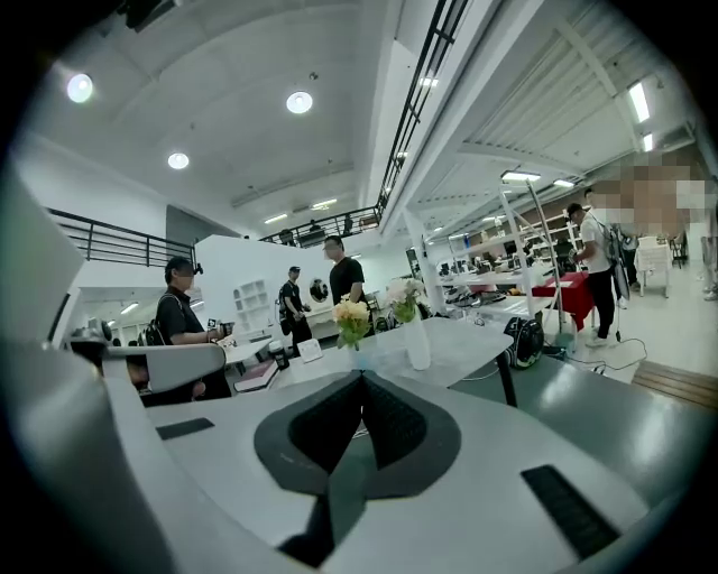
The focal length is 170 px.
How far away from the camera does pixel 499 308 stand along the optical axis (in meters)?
1.702

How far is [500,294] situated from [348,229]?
523.3 centimetres

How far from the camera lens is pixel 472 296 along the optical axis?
2209mm

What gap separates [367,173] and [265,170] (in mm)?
3764

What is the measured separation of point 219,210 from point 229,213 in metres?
0.584

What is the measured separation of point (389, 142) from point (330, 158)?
249.6cm

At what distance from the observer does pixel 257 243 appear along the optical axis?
3830 millimetres

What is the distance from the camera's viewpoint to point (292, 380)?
69.5 centimetres

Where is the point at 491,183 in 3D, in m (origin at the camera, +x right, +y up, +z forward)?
(3.003, 2.498, 3.013)

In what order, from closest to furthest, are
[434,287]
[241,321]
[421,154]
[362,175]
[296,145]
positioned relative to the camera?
[421,154] → [434,287] → [241,321] → [296,145] → [362,175]

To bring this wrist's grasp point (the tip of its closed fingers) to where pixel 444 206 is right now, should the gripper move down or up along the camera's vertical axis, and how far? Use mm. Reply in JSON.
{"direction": "up", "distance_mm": 2118}

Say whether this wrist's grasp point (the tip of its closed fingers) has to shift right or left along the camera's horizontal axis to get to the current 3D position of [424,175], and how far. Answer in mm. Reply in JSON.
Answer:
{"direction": "right", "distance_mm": 903}

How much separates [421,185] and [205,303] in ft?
18.186

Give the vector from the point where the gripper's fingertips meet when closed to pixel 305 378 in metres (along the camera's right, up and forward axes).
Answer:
(-0.254, -0.348, 0.587)

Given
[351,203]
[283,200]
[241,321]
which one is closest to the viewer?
[241,321]

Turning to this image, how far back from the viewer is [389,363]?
646 millimetres

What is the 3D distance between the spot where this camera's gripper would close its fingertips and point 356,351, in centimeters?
48.5

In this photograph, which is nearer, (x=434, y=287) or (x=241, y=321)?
(x=434, y=287)

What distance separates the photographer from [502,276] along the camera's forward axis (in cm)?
167.0

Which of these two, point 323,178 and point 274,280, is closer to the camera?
point 274,280

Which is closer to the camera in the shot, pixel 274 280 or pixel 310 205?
pixel 274 280

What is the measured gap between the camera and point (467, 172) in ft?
8.226

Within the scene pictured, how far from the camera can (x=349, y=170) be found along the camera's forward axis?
251.17 inches

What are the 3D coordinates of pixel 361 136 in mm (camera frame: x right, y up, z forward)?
(-52, 4664, 4100)

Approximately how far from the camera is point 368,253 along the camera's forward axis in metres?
6.508

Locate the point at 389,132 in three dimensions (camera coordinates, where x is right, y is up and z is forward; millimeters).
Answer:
(730, 4366, 3682)

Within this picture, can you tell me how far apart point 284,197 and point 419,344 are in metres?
8.565
